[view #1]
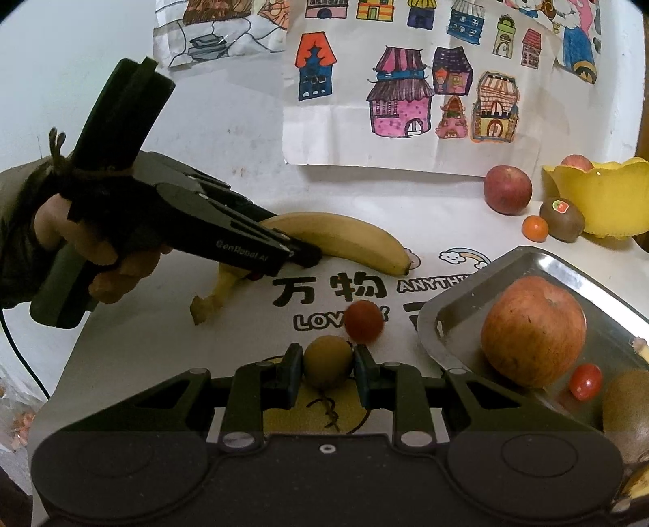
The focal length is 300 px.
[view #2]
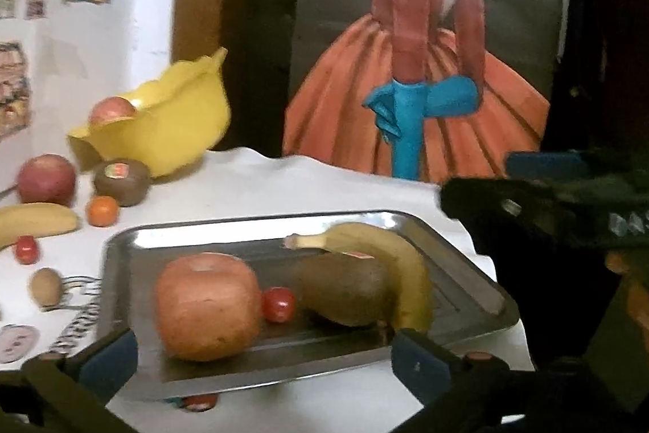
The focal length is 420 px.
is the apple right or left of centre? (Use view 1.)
right
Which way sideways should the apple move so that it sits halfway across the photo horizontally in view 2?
right
